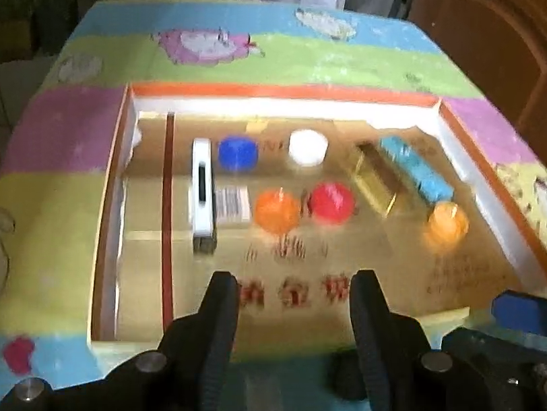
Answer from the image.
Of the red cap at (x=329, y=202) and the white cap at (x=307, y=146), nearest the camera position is the red cap.
